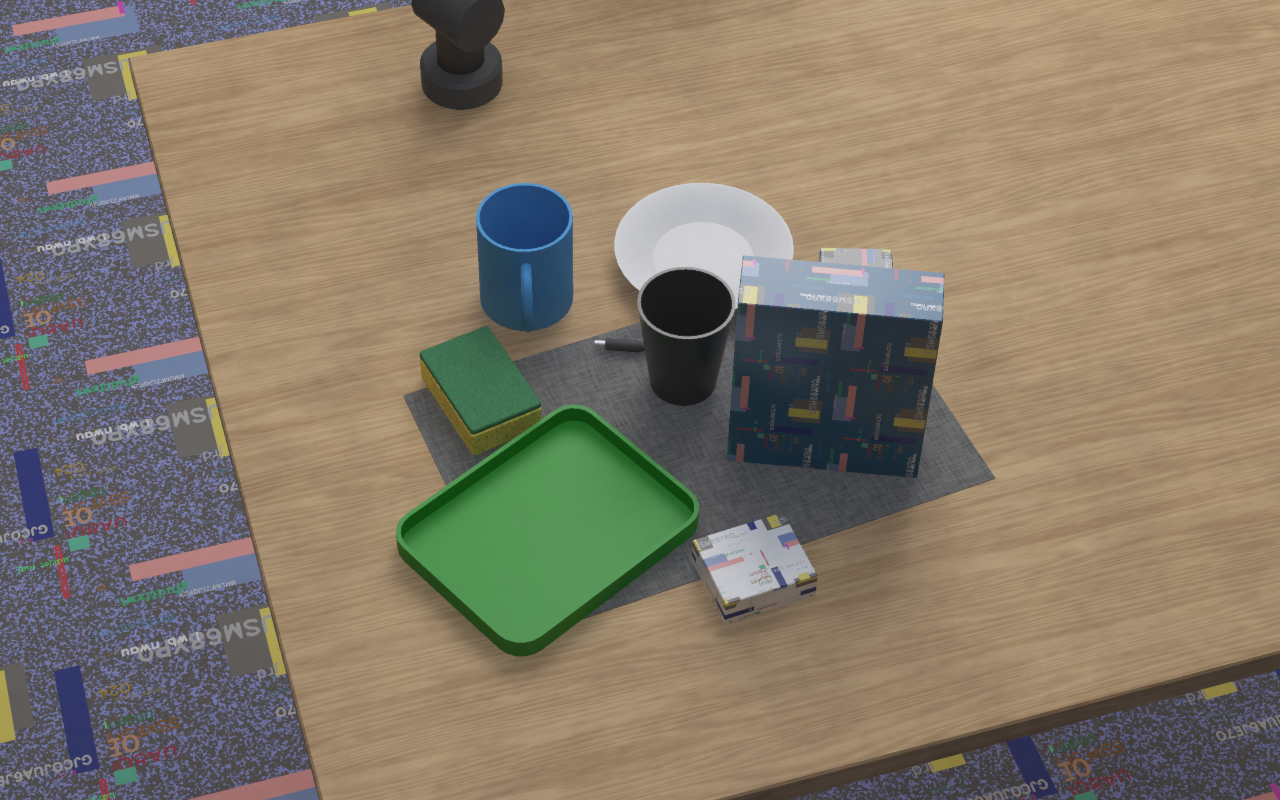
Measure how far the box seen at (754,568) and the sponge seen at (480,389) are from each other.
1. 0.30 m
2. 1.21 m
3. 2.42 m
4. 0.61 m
1

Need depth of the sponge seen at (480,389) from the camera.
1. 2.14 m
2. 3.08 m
1

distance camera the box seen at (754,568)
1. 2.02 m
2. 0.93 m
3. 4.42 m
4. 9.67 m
1

